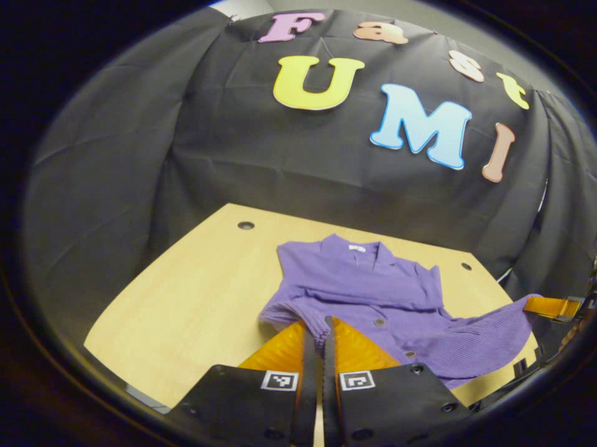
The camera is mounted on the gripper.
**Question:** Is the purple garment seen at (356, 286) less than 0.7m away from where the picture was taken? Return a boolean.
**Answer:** true

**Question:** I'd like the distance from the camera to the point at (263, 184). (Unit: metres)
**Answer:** 0.800m or so.

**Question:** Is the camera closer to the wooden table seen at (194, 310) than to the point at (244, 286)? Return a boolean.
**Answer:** true

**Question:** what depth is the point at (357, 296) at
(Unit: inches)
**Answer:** Close to 15.1in.

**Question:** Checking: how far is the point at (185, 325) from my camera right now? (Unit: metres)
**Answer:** It's 0.279m away.

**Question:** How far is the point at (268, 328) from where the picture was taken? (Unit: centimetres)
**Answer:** Its depth is about 31.4cm.

